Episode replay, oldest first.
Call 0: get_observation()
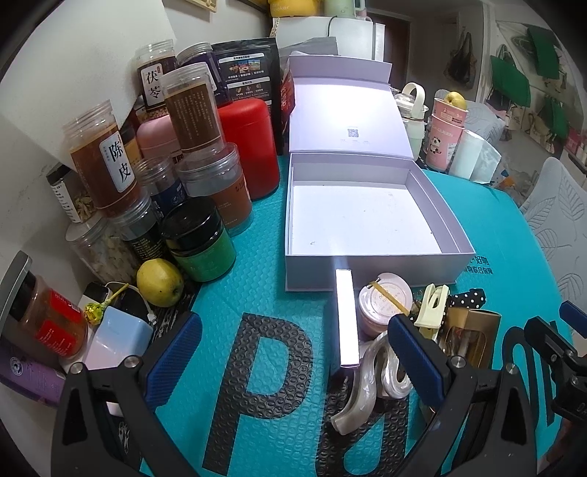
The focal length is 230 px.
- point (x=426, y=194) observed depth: 30.8 cm
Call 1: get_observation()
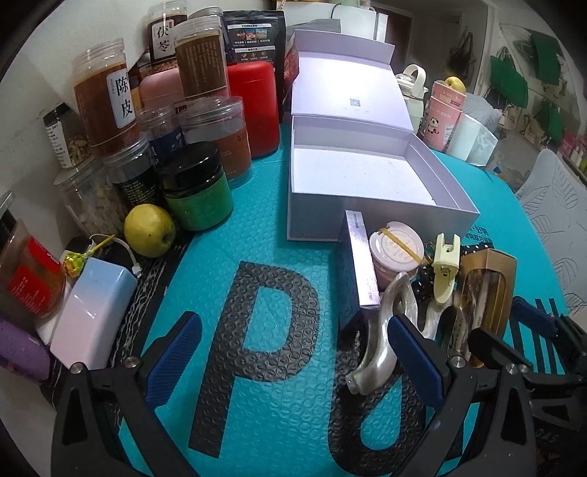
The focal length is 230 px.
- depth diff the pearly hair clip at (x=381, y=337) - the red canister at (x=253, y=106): -13.5 cm
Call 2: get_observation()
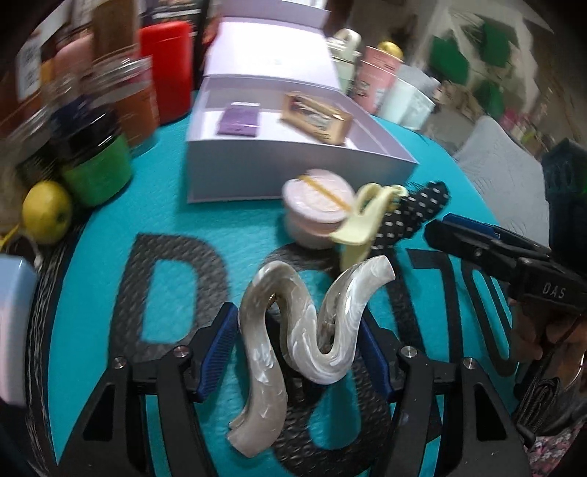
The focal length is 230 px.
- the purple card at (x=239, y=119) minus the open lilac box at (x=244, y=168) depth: 8.2 cm
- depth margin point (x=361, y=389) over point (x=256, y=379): 3.4 cm
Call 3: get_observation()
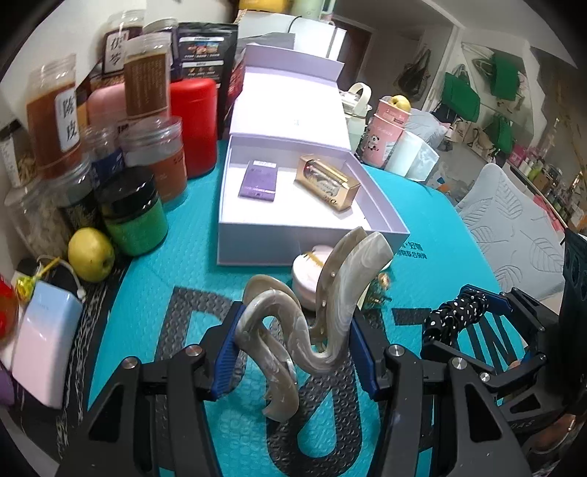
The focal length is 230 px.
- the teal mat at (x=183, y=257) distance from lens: 22.4 cm
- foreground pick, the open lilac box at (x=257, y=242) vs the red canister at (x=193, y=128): the open lilac box
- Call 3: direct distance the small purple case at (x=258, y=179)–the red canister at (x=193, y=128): 12.5 cm
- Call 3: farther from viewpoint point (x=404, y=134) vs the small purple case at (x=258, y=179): point (x=404, y=134)
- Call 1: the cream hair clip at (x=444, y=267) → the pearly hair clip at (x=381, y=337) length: 7.2 cm
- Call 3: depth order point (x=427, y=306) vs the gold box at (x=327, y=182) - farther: the gold box at (x=327, y=182)
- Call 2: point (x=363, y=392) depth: 11.7 cm
